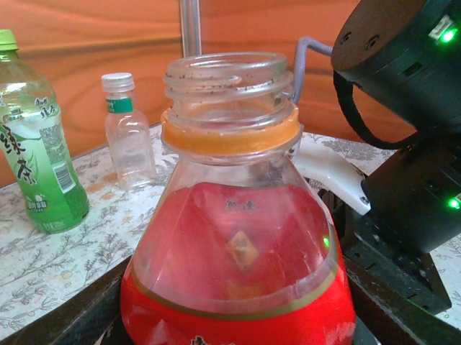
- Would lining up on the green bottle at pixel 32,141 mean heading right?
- no
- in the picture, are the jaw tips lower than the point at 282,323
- no
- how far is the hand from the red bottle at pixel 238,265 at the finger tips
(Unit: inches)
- 1.4 inches
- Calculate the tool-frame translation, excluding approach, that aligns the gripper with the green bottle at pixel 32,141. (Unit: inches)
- left by 8.1 inches, down by 1.1 inches
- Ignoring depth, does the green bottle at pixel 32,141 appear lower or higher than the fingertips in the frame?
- higher
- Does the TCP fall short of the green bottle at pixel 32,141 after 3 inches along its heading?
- yes
